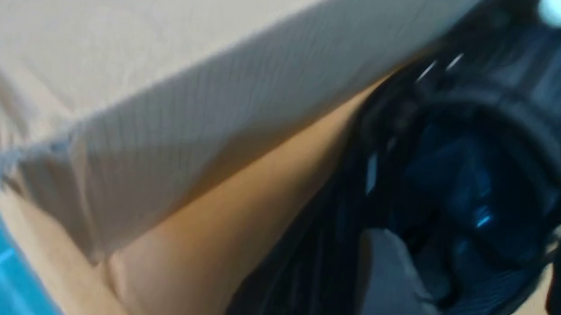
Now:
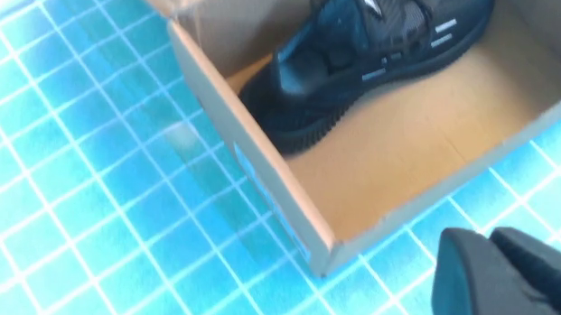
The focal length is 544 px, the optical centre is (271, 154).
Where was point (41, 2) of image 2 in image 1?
out of view
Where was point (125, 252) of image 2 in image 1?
out of view
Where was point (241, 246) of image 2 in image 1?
out of view
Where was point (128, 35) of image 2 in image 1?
out of view
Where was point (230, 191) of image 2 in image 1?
out of view
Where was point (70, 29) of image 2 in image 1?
out of view
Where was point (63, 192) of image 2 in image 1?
out of view
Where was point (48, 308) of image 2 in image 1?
out of view
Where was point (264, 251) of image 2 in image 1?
out of view
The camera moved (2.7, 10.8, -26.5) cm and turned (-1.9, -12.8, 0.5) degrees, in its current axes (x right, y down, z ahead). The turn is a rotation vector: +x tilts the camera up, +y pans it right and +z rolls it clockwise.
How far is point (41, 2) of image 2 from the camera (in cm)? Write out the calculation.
Same point in image 1: out of view, so can't triangulate
Depth by eye ≈ 57.6 cm
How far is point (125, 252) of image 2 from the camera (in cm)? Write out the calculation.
Same point in image 1: out of view, so can't triangulate
Depth by eye ≈ 47.7 cm
